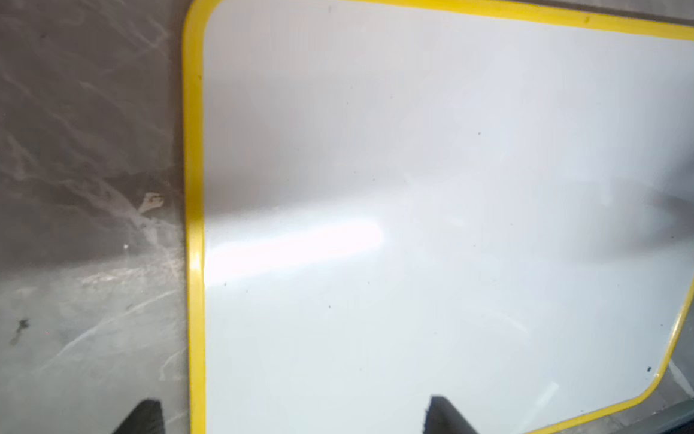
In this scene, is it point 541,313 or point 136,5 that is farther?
point 541,313

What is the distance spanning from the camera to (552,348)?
0.242 metres

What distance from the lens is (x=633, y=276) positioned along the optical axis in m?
0.252

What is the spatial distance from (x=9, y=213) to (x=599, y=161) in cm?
23.7

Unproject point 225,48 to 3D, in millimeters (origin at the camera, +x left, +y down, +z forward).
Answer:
(37, -47, 114)

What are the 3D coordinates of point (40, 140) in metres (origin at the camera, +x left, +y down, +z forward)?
(0.085, -0.020, 0.100)

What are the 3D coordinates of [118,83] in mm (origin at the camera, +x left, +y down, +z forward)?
(65, -35, 104)

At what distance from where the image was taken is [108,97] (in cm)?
10.4

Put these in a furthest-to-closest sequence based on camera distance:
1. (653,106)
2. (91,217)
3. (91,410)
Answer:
1. (653,106)
2. (91,410)
3. (91,217)

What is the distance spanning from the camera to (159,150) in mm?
115

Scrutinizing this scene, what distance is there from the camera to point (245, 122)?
12.4 centimetres

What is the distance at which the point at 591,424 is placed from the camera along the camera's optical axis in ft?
0.960

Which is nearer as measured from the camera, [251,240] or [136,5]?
[136,5]

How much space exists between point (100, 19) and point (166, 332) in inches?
3.75

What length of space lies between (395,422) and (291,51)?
0.553ft

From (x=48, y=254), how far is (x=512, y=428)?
9.89 inches

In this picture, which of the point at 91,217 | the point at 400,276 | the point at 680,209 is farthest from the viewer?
the point at 680,209

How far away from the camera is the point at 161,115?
0.112 m

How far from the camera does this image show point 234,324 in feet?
0.483

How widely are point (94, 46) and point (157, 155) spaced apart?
0.032 metres

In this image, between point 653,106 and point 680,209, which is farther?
point 680,209

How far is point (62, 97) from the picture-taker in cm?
9.9

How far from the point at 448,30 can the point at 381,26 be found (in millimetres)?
27
